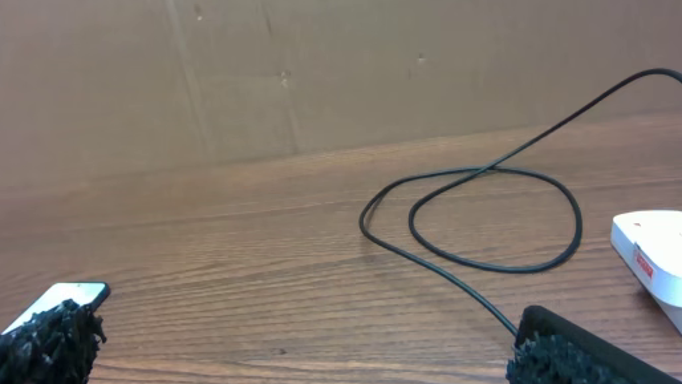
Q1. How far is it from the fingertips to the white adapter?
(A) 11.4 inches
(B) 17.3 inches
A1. (A)

